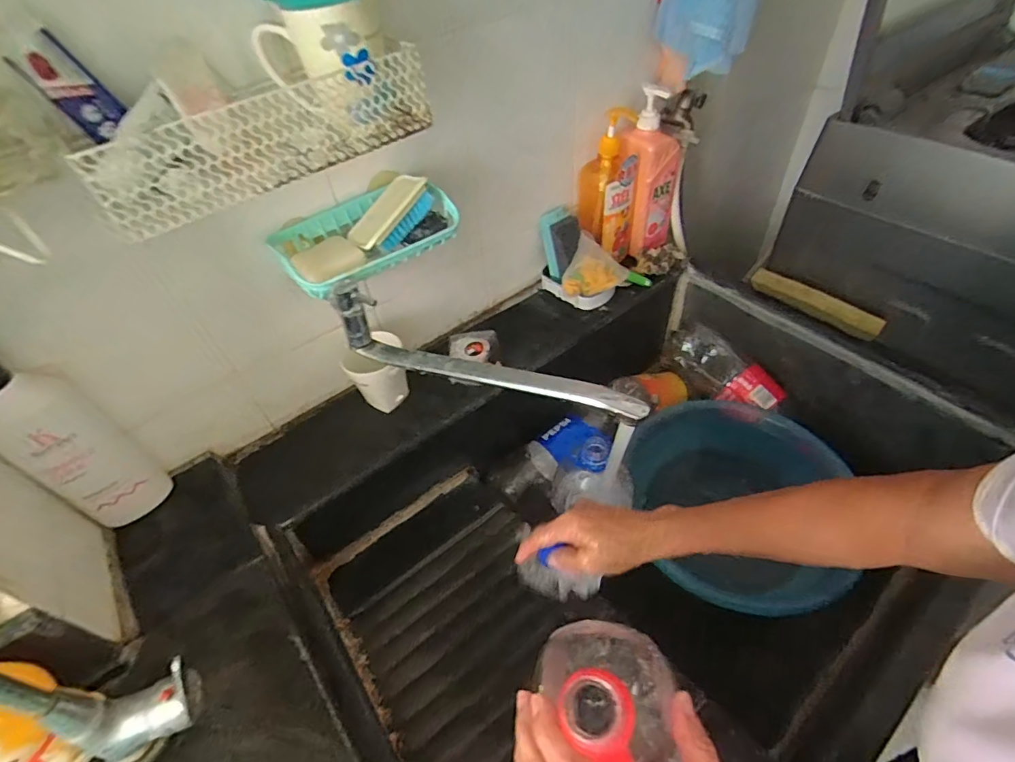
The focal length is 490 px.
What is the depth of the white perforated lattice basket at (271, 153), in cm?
45.5
